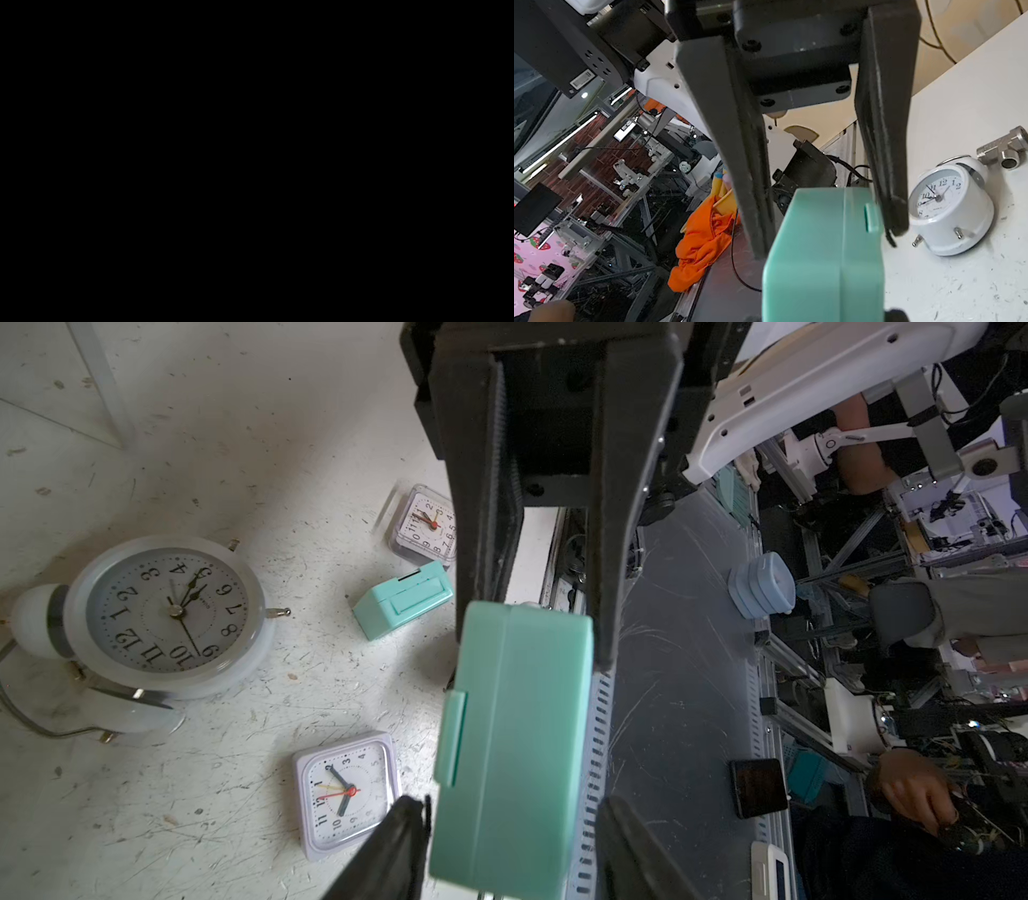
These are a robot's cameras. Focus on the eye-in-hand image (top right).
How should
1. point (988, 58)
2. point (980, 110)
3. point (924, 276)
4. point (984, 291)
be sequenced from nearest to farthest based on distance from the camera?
point (984, 291), point (924, 276), point (980, 110), point (988, 58)

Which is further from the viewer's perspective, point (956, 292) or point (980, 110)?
point (980, 110)

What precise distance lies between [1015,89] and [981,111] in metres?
0.047

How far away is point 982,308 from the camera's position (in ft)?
0.921

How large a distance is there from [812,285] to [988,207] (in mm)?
314

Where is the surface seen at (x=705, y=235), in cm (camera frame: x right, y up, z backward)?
(-15.0, -16.2, -87.3)

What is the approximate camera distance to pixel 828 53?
0.138 m

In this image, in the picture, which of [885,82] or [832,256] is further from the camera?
[885,82]

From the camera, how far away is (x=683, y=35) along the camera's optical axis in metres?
0.134

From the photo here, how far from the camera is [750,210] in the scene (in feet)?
0.429

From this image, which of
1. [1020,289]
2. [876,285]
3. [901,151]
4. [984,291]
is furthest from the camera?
[984,291]

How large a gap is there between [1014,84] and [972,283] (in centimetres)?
25.4

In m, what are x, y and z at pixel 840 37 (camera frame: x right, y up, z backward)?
(0.027, 0.044, -0.129)

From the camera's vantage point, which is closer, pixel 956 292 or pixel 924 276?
pixel 956 292

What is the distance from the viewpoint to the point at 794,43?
132 mm

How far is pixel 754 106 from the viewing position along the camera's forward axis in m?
0.154

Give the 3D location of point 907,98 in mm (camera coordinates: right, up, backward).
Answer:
(46, 20, -111)

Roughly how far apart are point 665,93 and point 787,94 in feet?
0.938

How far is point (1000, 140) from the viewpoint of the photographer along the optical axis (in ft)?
1.144

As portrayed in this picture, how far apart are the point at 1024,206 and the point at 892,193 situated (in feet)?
0.900

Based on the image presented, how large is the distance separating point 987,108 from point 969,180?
15.6 centimetres

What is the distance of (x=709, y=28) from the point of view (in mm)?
135

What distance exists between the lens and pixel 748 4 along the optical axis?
124 mm
